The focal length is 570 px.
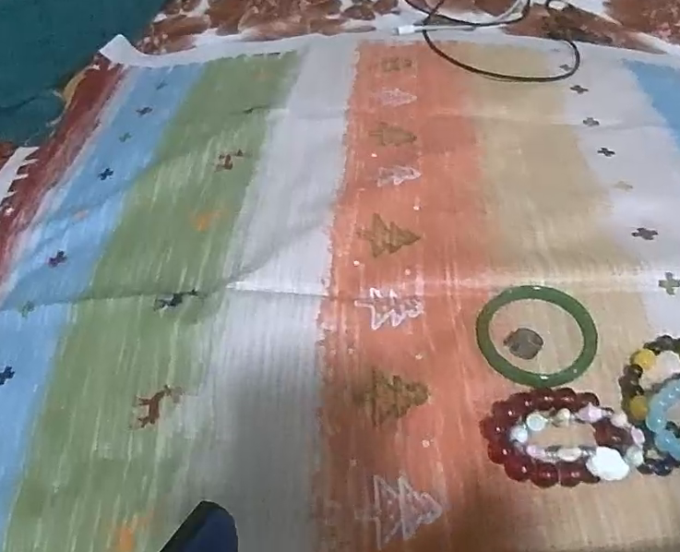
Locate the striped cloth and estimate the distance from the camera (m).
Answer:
[237,295], 0.363 m

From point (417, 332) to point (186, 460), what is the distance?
0.495 ft

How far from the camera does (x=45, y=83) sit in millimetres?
598

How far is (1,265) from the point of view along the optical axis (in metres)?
0.428

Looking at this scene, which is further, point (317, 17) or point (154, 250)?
point (317, 17)

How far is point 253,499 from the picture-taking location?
26.3 centimetres

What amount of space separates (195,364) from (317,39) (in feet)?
1.551

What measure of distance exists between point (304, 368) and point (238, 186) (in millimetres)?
194

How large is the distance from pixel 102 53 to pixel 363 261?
50.2cm

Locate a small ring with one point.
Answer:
(524,343)

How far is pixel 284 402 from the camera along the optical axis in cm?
30.3

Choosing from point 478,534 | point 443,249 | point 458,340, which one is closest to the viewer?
point 478,534

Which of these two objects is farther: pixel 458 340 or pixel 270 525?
pixel 458 340

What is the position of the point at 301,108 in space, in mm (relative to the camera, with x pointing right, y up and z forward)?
(-42, 160, 531)

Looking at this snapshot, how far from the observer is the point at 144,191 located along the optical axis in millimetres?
466

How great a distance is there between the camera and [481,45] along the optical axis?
0.615m

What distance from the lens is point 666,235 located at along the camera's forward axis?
0.373m

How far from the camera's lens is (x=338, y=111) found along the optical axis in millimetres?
520

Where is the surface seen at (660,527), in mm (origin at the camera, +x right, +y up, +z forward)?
(156, -124, 229)
